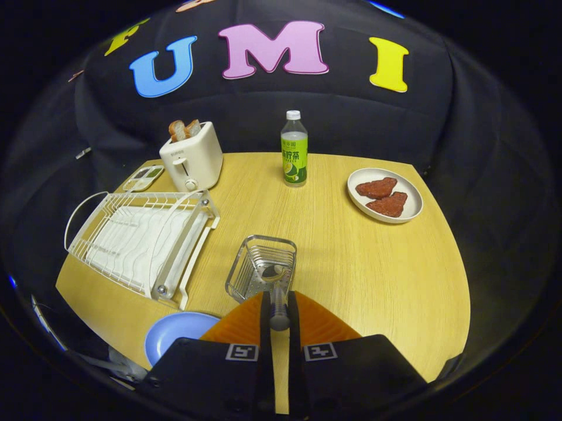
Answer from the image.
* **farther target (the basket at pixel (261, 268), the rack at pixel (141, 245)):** rack
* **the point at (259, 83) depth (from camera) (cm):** 49.1
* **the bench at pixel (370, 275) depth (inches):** 10.8
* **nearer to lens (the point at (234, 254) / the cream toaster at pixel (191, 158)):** point at (234, 254)
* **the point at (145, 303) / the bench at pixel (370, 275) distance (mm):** 406
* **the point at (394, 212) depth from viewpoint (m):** 0.364
